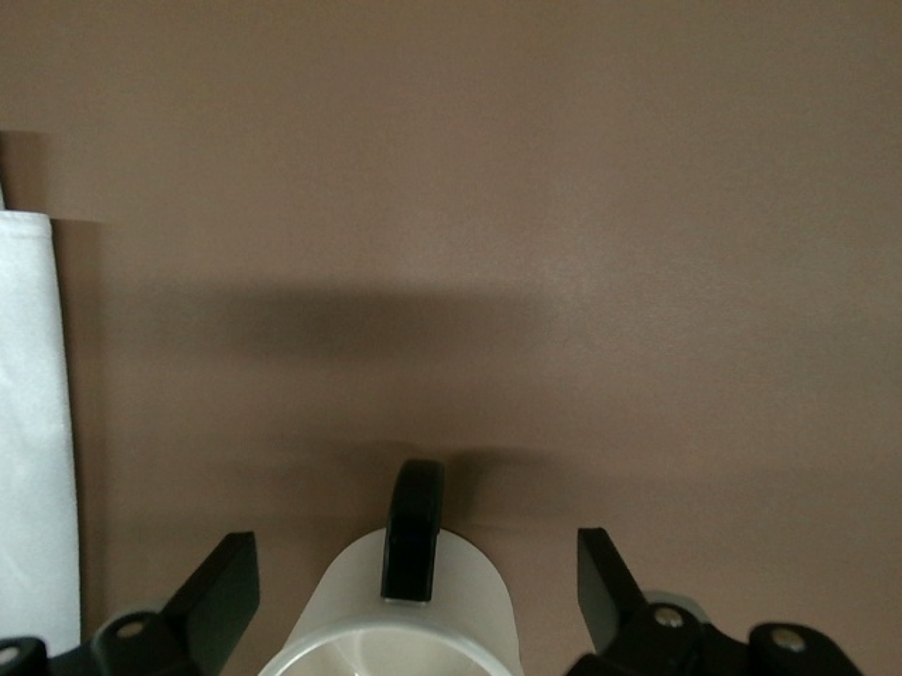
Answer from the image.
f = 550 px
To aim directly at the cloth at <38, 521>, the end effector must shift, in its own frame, down.
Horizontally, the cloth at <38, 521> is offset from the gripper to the left.
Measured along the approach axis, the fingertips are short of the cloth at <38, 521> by 76 millimetres.
